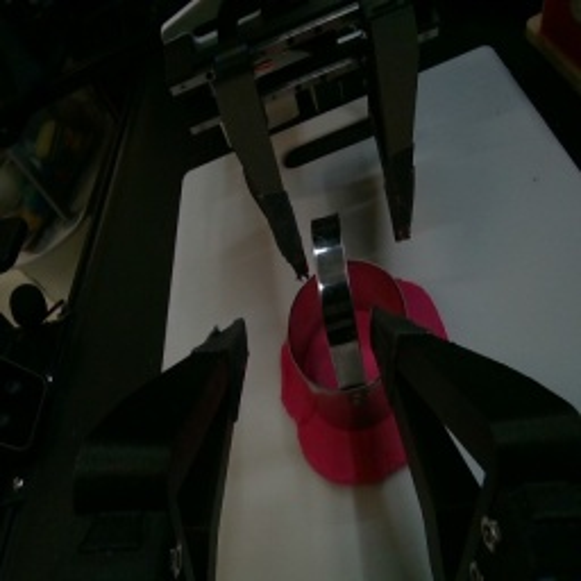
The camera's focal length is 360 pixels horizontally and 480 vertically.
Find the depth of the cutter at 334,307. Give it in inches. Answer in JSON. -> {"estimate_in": 5.3}
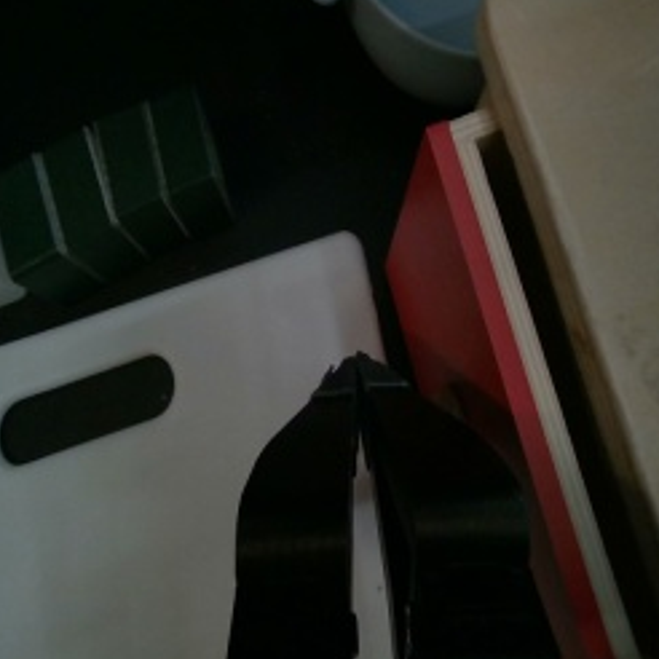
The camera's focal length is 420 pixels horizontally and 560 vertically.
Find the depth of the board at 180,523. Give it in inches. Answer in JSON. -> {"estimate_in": 7.6}
